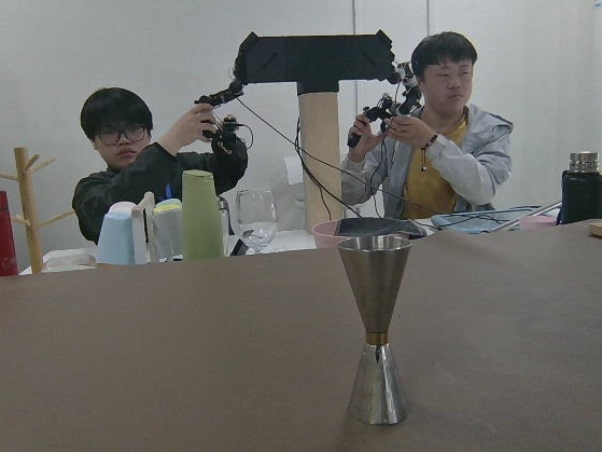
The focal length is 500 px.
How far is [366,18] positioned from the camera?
2.683m

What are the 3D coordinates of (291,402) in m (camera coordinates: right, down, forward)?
(-0.007, 0.125, 0.354)

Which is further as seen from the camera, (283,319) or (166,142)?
(166,142)

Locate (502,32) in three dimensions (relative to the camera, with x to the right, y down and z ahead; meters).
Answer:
(1.157, -1.109, 2.888)

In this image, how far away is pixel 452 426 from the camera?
31.9 cm

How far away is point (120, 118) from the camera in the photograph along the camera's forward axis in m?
1.455

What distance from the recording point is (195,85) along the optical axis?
8.320 ft

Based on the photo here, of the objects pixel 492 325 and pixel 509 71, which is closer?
pixel 492 325

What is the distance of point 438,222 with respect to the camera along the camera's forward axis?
138.2cm

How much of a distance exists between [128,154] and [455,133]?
3.602 feet

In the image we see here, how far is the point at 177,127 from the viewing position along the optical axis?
4.205 feet

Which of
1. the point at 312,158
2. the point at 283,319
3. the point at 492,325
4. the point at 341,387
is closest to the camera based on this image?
the point at 341,387

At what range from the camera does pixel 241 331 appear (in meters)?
0.488

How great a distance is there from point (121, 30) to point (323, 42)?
150.1 centimetres

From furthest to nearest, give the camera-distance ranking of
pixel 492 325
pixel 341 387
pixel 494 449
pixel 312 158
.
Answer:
pixel 312 158
pixel 492 325
pixel 341 387
pixel 494 449

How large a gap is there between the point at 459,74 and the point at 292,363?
1.507 meters

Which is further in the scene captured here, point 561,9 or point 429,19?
point 561,9

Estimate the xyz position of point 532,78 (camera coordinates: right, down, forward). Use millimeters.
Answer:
(1369, -874, 2978)

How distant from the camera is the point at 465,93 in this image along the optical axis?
67.53 inches

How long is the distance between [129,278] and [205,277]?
0.357ft

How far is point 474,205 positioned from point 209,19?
164.2 centimetres

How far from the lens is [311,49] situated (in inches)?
52.79

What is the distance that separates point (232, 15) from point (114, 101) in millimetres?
1292
